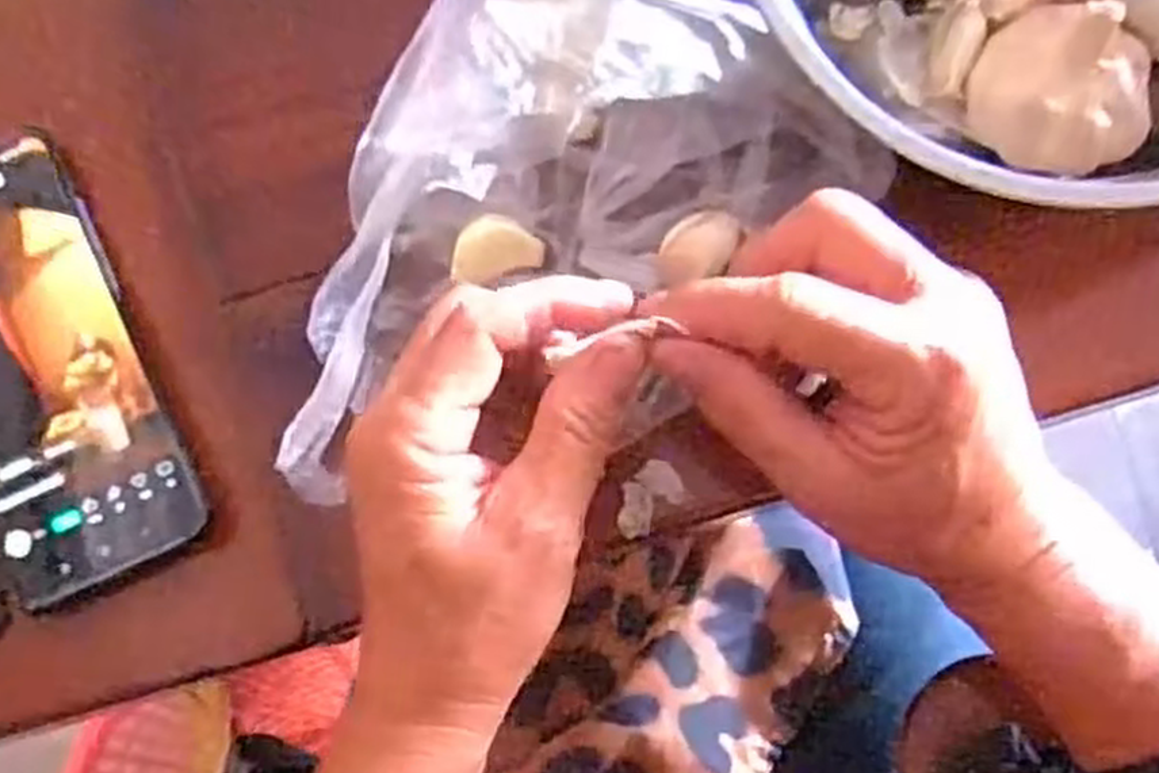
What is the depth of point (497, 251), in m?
0.364
